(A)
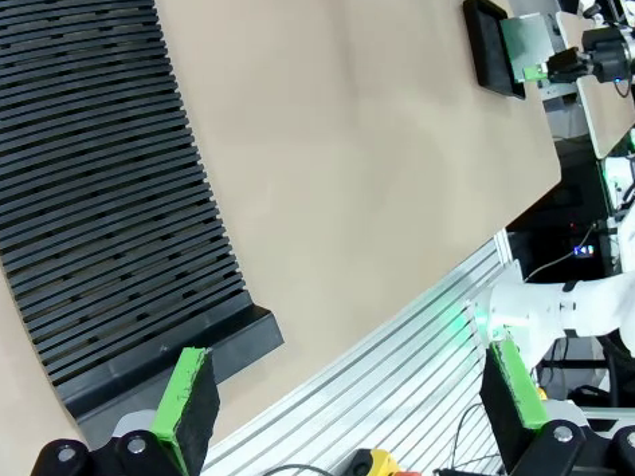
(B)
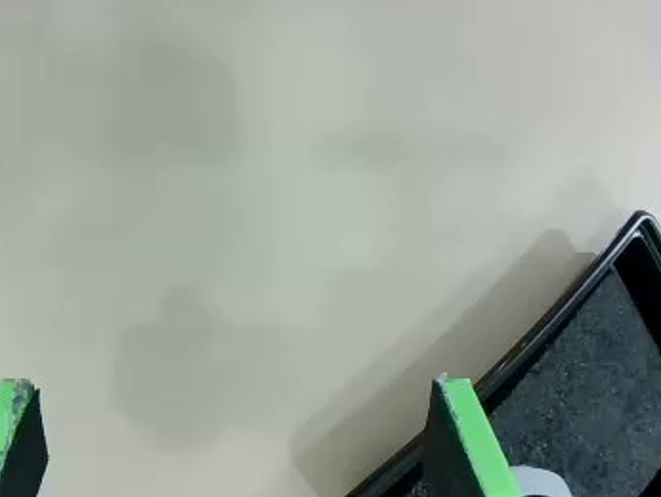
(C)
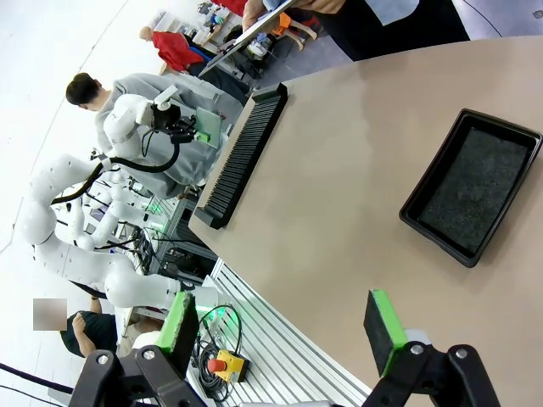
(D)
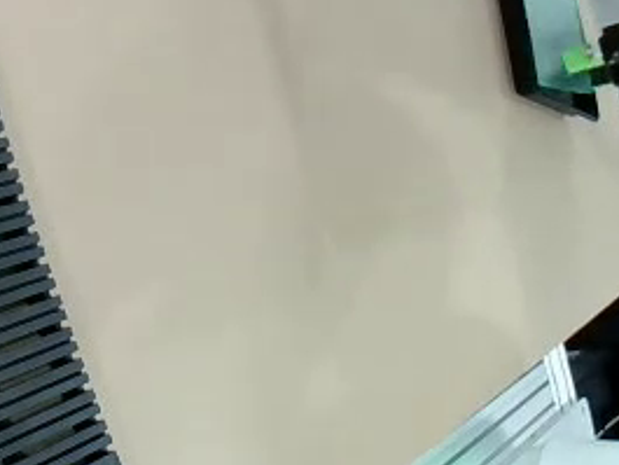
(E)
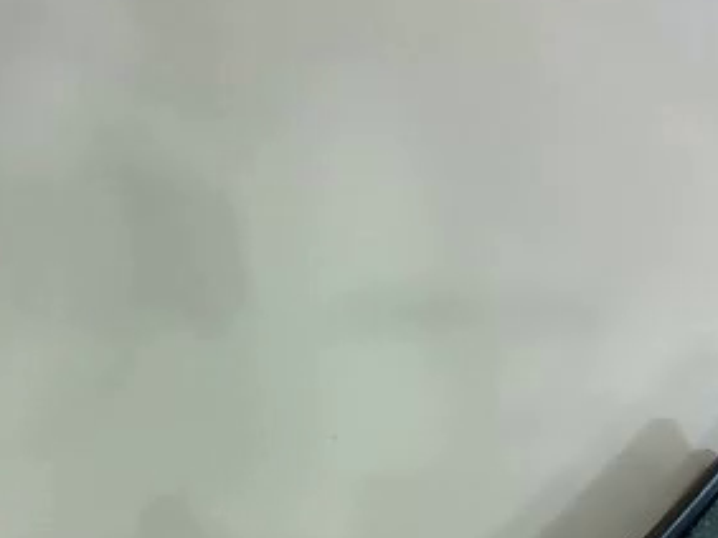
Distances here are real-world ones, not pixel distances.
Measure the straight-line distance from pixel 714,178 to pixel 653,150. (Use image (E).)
0.030 m.
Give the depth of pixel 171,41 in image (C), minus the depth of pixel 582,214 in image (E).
2.679 m.
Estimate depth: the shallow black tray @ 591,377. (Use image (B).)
0.293 m.
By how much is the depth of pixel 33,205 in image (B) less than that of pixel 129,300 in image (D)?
0.209 m.
